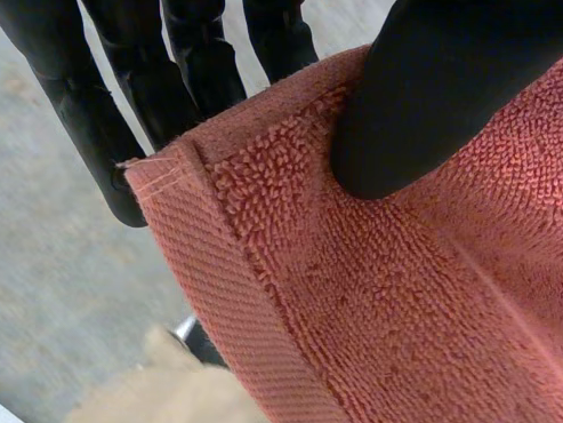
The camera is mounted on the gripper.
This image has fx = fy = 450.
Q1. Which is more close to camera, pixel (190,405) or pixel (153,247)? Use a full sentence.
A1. The nearer to the camera, of pixel (190,405) and pixel (153,247), is pixel (190,405).

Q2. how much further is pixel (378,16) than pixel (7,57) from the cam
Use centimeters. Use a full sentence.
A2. The camera's distance to pixel (378,16) is greater than its distance to pixel (7,57) by 17.8 cm.

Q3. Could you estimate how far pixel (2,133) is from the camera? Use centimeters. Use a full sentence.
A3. The camera sees pixel (2,133) at a depth of 56.7 cm.

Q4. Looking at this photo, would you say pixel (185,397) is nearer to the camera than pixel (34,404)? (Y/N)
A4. Y.

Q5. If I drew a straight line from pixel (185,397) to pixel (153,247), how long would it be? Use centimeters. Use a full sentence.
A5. Going straight from pixel (185,397) to pixel (153,247) covers 32.9 cm.

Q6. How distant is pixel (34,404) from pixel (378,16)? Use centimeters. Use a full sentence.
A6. The distance separating pixel (378,16) and pixel (34,404) is roughly 79.9 cm.

